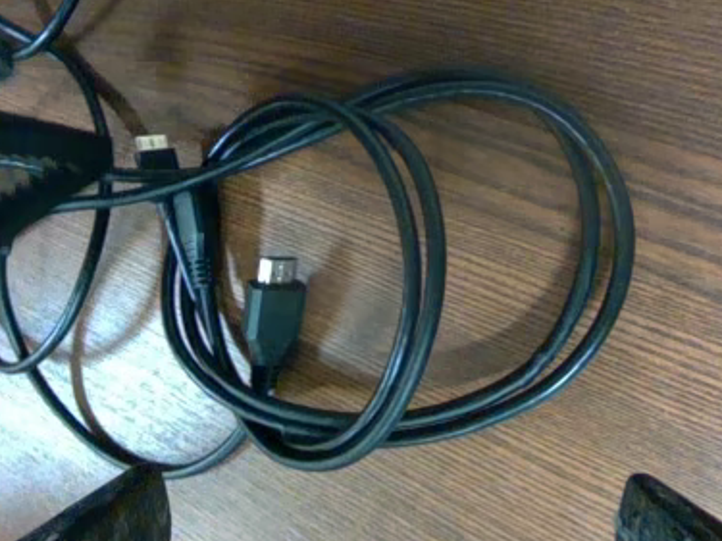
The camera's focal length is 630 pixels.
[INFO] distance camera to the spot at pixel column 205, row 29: 267 millimeters
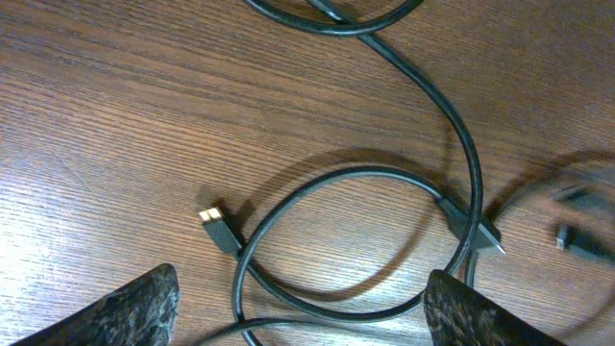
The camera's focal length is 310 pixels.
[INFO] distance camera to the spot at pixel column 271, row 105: 160 millimeters
